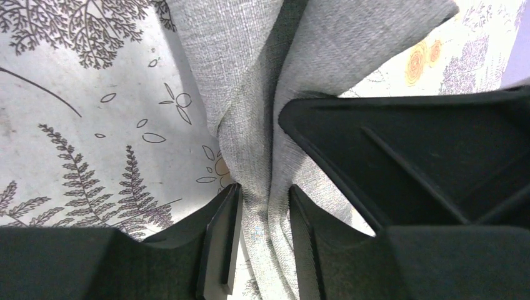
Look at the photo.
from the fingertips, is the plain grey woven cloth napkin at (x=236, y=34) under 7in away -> yes
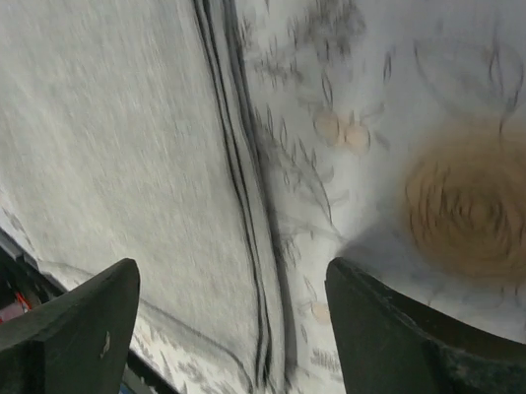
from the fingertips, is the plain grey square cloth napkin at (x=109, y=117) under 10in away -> yes
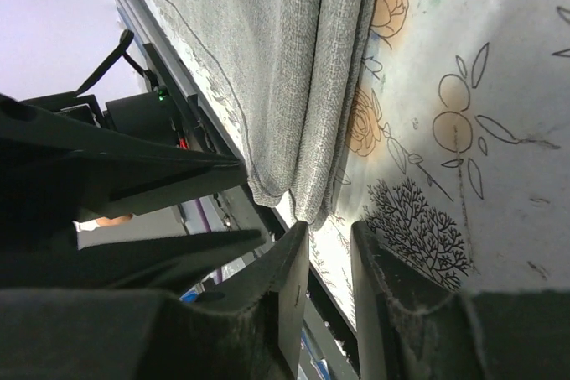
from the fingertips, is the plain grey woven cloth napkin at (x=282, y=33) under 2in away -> no
